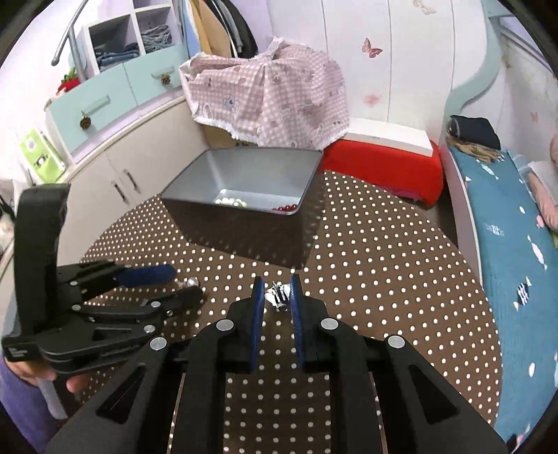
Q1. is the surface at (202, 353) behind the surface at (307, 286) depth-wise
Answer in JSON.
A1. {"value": false}

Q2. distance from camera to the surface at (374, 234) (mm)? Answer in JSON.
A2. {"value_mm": 201}

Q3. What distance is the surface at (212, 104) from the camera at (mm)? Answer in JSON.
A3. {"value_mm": 791}

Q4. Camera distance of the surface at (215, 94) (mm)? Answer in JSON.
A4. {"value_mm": 745}

